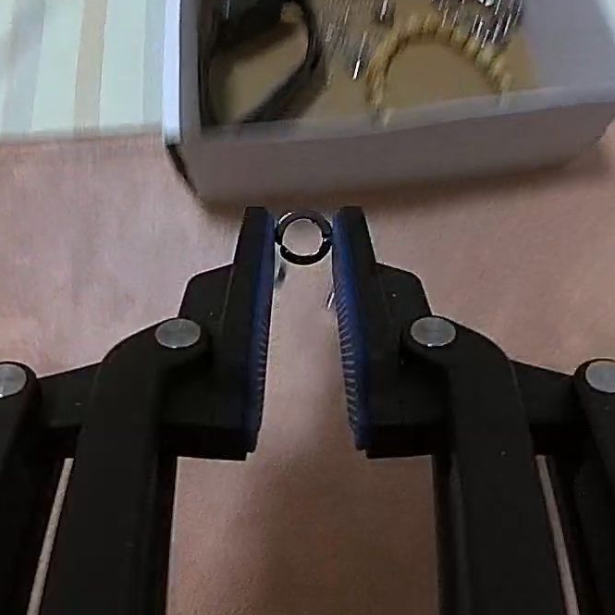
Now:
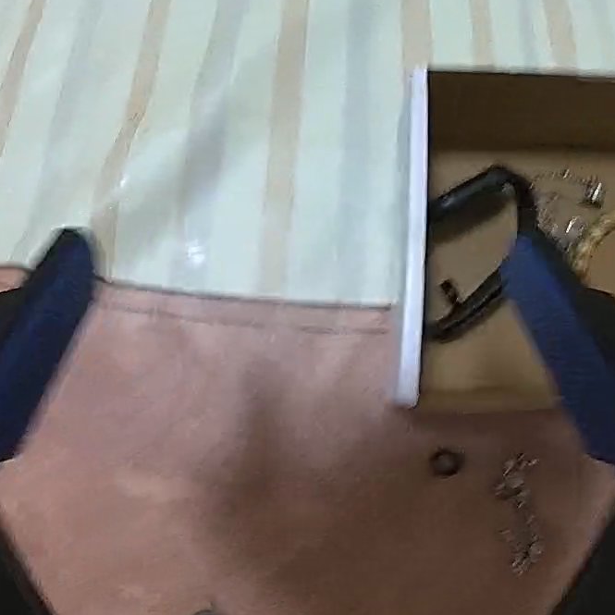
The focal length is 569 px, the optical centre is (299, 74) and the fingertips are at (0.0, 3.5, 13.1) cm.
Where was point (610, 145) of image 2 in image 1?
out of view
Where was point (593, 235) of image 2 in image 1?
[385, 42]
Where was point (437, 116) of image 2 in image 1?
out of view
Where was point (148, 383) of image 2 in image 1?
out of view
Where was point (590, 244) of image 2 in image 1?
[383, 51]
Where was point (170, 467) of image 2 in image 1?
[5, 301]
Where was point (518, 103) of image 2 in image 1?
out of view
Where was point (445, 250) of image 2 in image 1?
[242, 68]
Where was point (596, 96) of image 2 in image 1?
out of view
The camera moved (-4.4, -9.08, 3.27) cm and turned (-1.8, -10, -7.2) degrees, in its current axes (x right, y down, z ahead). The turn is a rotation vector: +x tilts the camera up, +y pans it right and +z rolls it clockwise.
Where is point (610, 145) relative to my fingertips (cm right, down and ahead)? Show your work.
Match in image 1: out of view, so can't triangulate
Depth ≈ 25.0 cm
Right of the camera ≈ 15.4 cm
Down from the camera ≈ 3.5 cm
Offset = (right, down, depth) - fingertips = (15.4, 3.5, 25.0) - (0.0, 3.5, 13.1) = (15.4, 0.0, 11.9) cm
Between the fingers? no
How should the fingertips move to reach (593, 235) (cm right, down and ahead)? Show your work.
Match in image 1: (385, 42)
Lens distortion: too large to triangulate
Depth ≈ 23.0 cm
Right of the camera ≈ 13.6 cm
Down from the camera ≈ 7.4 cm
Offset = (right, down, depth) - fingertips = (13.6, 7.4, 23.0) - (0.0, 3.5, 13.1) = (13.6, 3.9, 9.9) cm
Between the fingers? no
